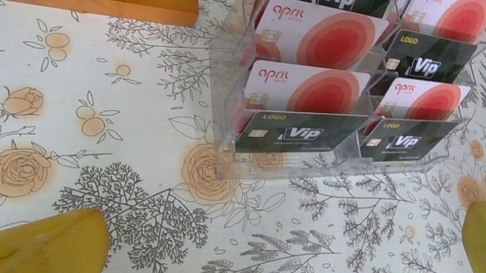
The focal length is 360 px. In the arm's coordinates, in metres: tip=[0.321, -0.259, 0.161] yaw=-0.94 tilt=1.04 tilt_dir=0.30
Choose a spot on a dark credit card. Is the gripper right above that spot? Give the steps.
Dark credit card: pixel (273, 130)
Spot straight below the gripper: (165, 258)
Offset right in the picture ≈ 0.050 m
Offset up in the picture ≈ 0.075 m
Picture right, in the arm's axes = (cos(yaw), sin(yaw)) = (cos(-0.94), sin(-0.94)) = (0.590, -0.808)
Picture up, in the arm's axes = (-sin(yaw), cos(yaw)) = (0.808, 0.590)
Move = offset right * picture right + offset up * picture up = 0.050 * (0.590, -0.808) + 0.075 * (0.808, 0.590) = (0.090, 0.004) m
Goal = tip + move = (0.321, -0.259) + (0.090, 0.004) = (0.411, -0.255) m
Distance to move = sqrt(0.090^2 + 0.004^2) = 0.090 m
Lined up (within 0.02 m)? 0.090 >= 0.02, so no
